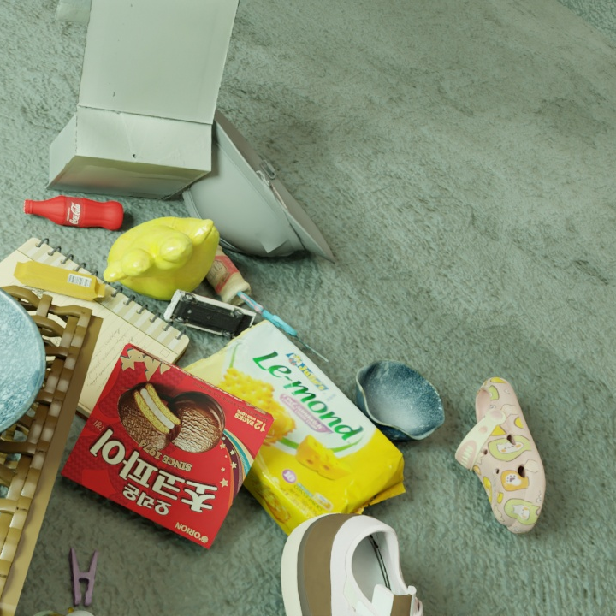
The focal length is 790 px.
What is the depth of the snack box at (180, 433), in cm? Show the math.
Edges: (93, 407), (242, 483)
Physical span parallel to the image plane ≈ 15.6 cm
Apparent span = √((242 − 93)² + (483 − 407)²) = 167 px
Distance from the camera = focal length × physical span / apparent span = 790 × 15.6 / 167 = 73.8 cm
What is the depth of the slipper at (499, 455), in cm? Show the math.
Edges: (476, 395), (530, 530)
Physical span parallel to the image plane ≈ 16.8 cm
Apparent span = √((530 − 476)² + (530 − 395)²) = 145 px
Distance from the camera = focal length × physical span / apparent span = 790 × 16.8 / 145 = 91.5 cm
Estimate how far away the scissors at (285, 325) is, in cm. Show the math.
Edges: (237, 292), (327, 358)
Physical span parallel to the image plane ≈ 12.9 cm
Apparent span = √((327 − 237)² + (358 − 292)²) = 112 px
Distance from the camera = focal length × physical span / apparent span = 790 × 12.9 / 112 = 91.0 cm
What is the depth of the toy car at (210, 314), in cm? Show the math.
Edges: (169, 303), (251, 326)
Physical span parallel to the image plane ≈ 9.8 cm
Apparent span = √((251 − 169)² + (326 − 303)²) = 85 px
Distance from the camera = focal length × physical span / apparent span = 790 × 9.8 / 85 = 91.1 cm
